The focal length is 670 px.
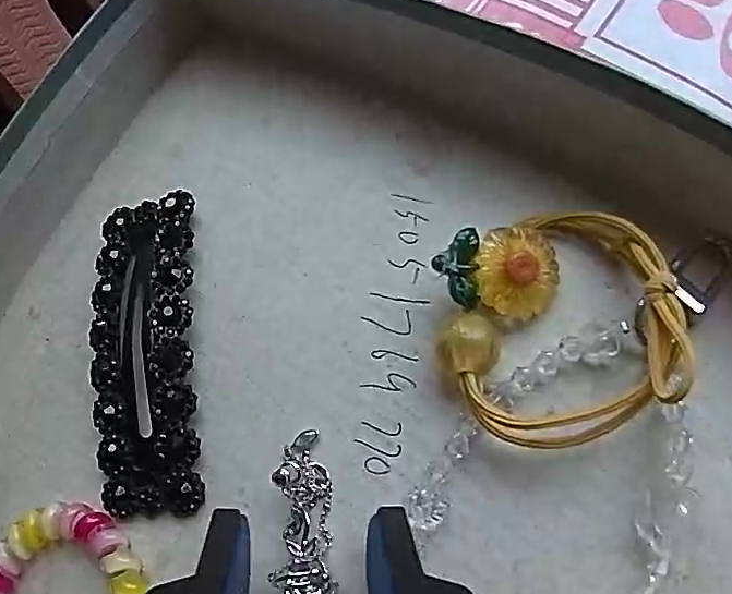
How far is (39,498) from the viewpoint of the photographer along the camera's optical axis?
158 mm

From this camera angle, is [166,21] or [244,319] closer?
[244,319]

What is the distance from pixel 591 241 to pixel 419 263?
3.8 centimetres

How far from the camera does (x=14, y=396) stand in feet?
0.563

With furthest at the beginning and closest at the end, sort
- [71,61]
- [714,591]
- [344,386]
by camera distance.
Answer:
1. [71,61]
2. [344,386]
3. [714,591]

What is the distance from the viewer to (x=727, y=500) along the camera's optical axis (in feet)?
0.380

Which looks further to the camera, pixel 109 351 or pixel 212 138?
pixel 212 138

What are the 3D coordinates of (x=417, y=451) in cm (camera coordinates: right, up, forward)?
(1.1, -3.2, 13.6)

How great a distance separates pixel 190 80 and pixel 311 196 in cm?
6.2

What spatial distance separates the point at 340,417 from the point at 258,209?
57mm

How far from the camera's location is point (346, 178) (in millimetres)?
161

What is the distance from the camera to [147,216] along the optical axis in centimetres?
16.7

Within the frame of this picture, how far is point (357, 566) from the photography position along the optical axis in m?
0.132

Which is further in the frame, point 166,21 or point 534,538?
point 166,21

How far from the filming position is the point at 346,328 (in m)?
0.149

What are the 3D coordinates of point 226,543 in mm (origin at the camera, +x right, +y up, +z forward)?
(-23, -41, 106)

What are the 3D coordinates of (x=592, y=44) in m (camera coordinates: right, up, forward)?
(0.061, 0.067, 0.162)

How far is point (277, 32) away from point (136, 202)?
0.201ft

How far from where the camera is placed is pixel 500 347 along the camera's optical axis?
0.137 metres

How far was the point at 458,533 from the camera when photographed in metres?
0.129

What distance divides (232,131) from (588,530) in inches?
5.22

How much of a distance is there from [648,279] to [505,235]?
0.031 m

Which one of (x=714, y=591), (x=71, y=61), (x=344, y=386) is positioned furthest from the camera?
(x=71, y=61)
